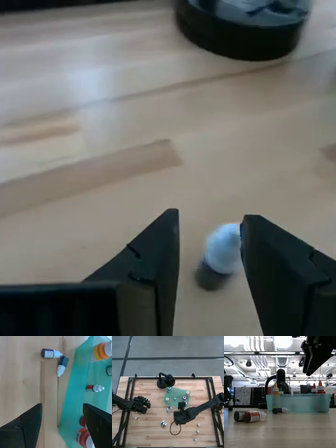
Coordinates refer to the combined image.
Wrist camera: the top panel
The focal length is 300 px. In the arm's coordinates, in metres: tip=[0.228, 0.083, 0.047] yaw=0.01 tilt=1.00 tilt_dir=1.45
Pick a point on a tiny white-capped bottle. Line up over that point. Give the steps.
Tiny white-capped bottle: at (218, 257)
Going straight down, the gripper lands at: (186, 270)
Gap right in the picture ~ 0.011 m
Gap up in the picture ~ 0.000 m
Picture right, in the arm's axes = (cos(yaw), sin(yaw)) = (cos(0.01), sin(0.01)) = (1.000, 0.010)
Picture up, in the arm's axes = (-sin(yaw), cos(yaw)) = (-0.010, 1.000)
Move = gap right * picture right + gap up * picture up = 0.011 * (1.000, 0.010) + 0.000 * (-0.010, 1.000) = (0.011, 0.000) m
Target = tip + move = (0.228, 0.083) + (0.011, 0.000) = (0.239, 0.083) m
Length of the move = sqrt(0.011**2 + 0.000**2) = 0.011 m
Lined up before moving (within 0.02 m)? 0.011 < 0.02, so yes
